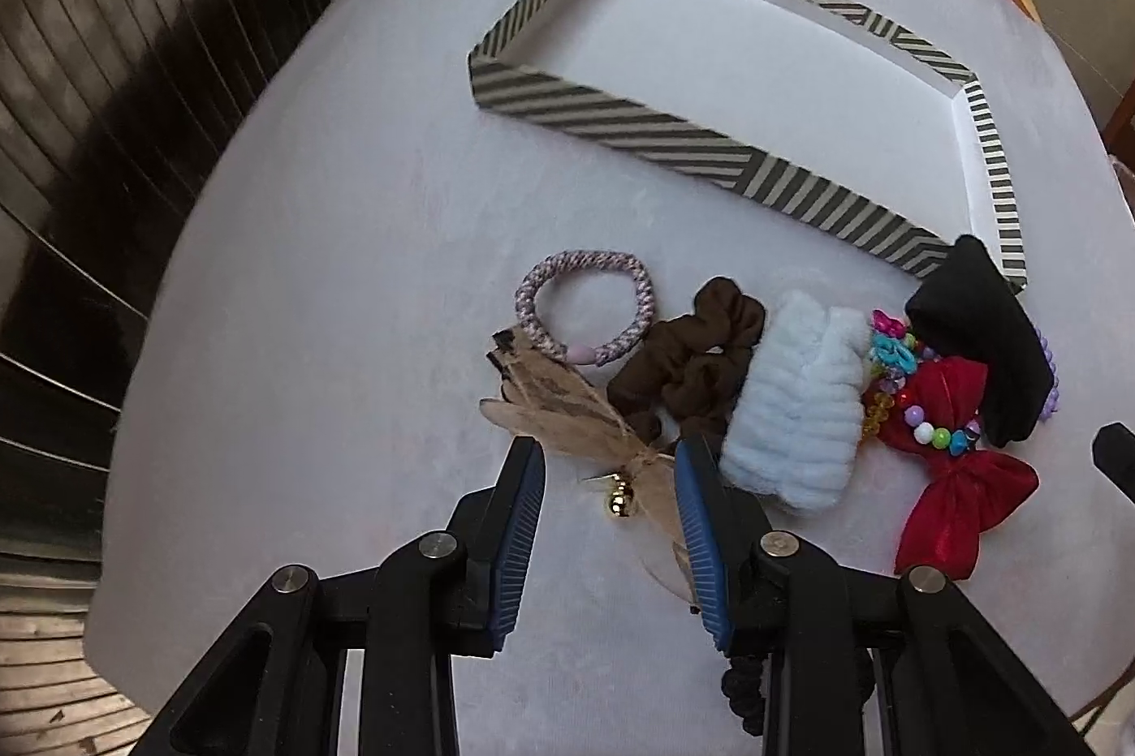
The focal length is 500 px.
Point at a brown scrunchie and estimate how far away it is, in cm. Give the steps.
Pixel: (675, 368)
Endpoints: (642, 440), (751, 297)
Size in the image = √((751 − 642)² + (440 − 297)²) = 180 px
Real size ≈ 6.9 cm
Depth = focal length × real size / size in the image = 500 × 6.9 / 180 = 19.2 cm
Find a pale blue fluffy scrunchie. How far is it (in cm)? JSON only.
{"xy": [797, 416], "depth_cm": 16.4}
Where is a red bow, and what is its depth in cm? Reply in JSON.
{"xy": [973, 489], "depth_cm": 17.8}
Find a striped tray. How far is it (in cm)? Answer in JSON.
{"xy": [504, 87], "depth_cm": 22.7}
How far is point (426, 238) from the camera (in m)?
0.212
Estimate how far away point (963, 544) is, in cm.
17.0
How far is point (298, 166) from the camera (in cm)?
21.7
